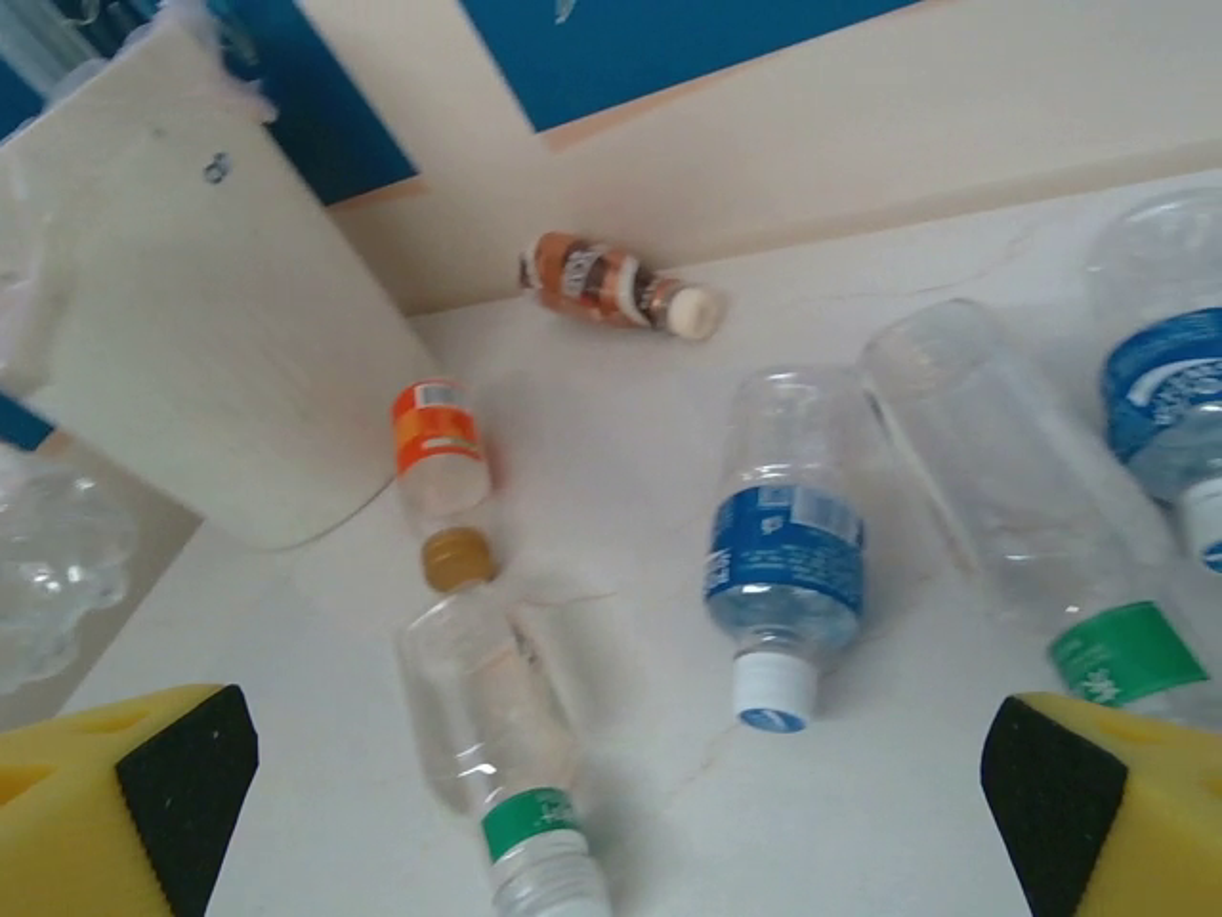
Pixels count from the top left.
How wide is the blue-labelled bottle at (787, 564), so I know how far to open the claw? Round it. 0.06 m
Please estimate the real-world length of the blue-labelled bottle at (787, 564), taking its longest visible dimension. Round it. 0.16 m
What's the depth of the blue-labelled bottle at (787, 564) in this frame? Round it. 0.28 m
